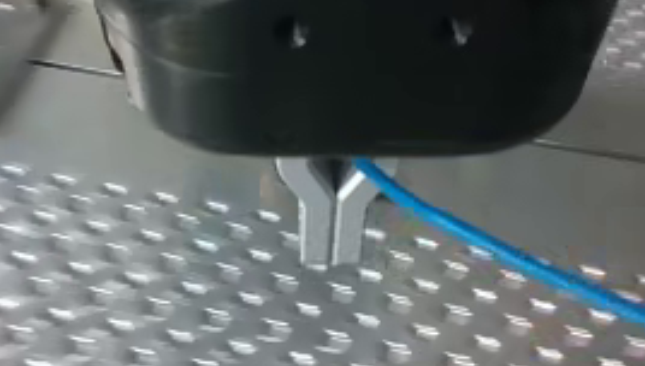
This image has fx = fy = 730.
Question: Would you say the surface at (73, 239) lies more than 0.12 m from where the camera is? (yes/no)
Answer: Yes.

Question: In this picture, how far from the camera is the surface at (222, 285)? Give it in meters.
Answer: 0.251 m.

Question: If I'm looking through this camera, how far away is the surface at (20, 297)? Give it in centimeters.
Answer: 23.9 cm.

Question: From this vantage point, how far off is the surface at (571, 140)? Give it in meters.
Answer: 0.327 m.

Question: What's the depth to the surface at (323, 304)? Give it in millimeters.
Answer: 250 mm.

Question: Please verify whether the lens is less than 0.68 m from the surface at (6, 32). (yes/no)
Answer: Yes.

